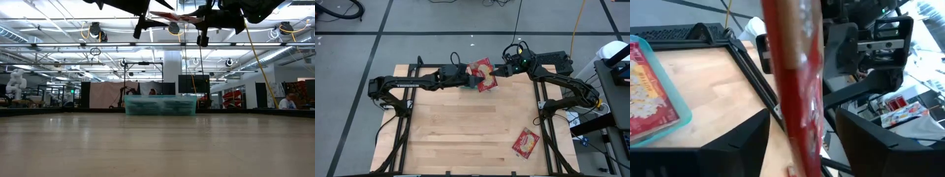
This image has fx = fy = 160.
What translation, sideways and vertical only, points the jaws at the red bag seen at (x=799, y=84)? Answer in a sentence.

Shift 5 mm left and 33 mm up.

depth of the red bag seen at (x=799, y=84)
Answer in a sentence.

It's roughly 74 mm from the lens.

